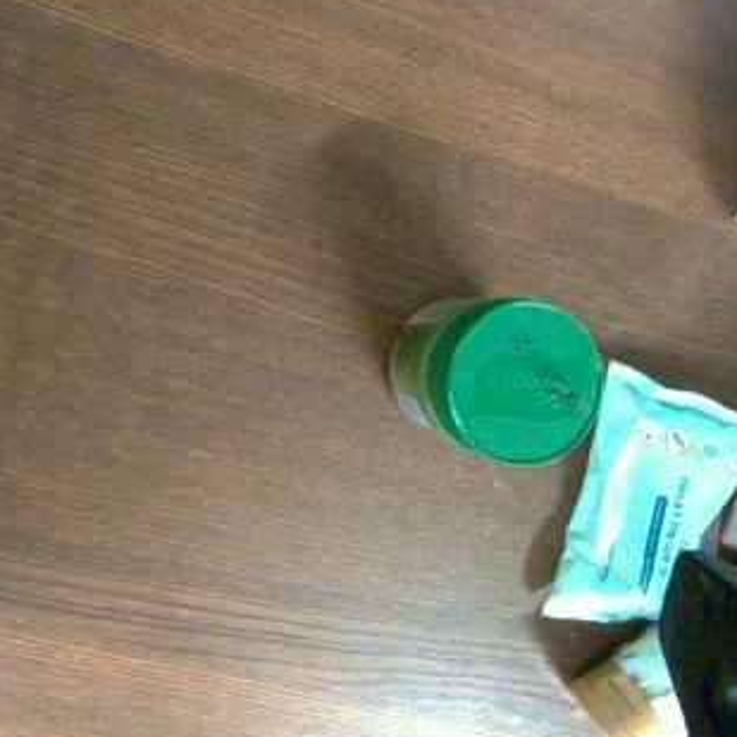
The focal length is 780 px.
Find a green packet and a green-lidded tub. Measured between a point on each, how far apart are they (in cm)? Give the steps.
Green packet: pixel (673, 444), depth ≈ 37.5 cm
Green-lidded tub: pixel (492, 356), depth ≈ 29.9 cm
Difference in the image plane ≈ 11.9 cm
Depth difference = 37.5 - 29.9 = 7.6 cm
Total distance = √(difference in the image plane² + depth difference²) = √(11.9² + 7.6²) = 14.1 cm
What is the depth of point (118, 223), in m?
0.362
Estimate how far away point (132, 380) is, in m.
0.365
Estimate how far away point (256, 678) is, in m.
0.378
